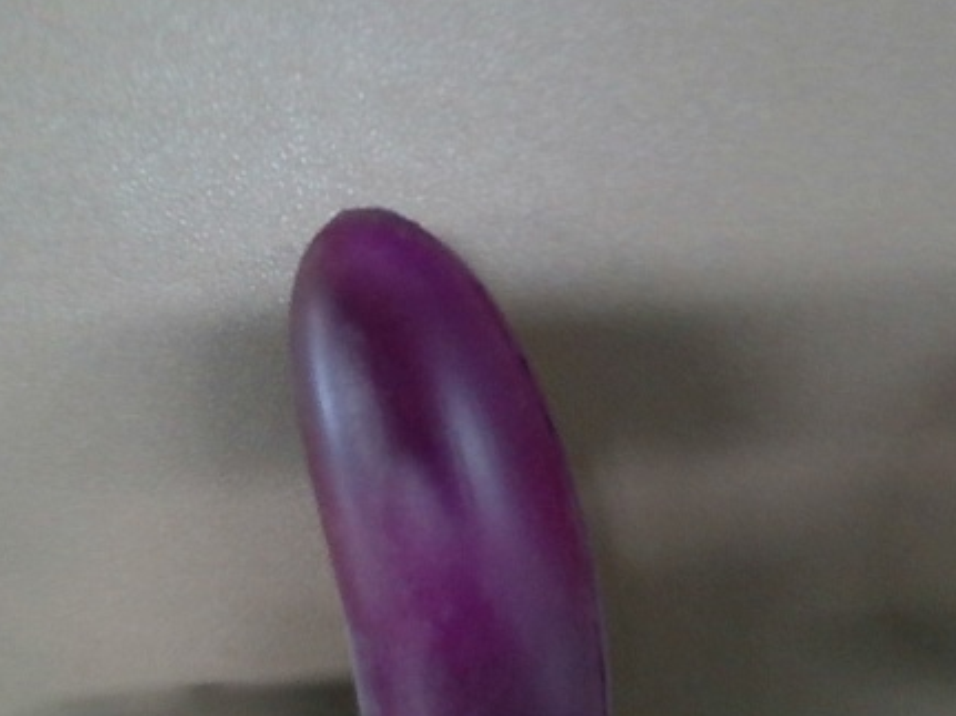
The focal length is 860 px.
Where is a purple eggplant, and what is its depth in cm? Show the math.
Position in the image: (449, 508)
Edge pixels: (344, 599), (592, 562)
Size in the image = sqrt((592 - 344)**2 + (599 - 562)**2) = 251 px
Actual size ~ 3.9 cm
Distance from the camera = focal length * actual size / size in the image = 860 * 3.9 / 251 = 13.4 cm
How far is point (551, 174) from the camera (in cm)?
14.7
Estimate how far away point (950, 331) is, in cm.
15.0
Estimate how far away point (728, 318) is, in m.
0.15
